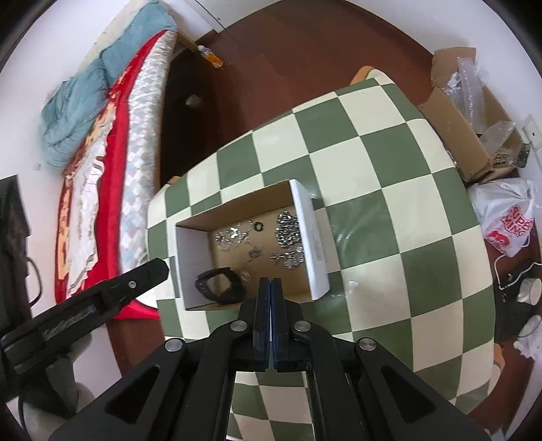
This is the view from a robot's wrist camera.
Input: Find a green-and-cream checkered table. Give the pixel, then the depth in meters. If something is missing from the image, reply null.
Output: <389, 203>, 0.219 metres
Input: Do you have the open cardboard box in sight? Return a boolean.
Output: True
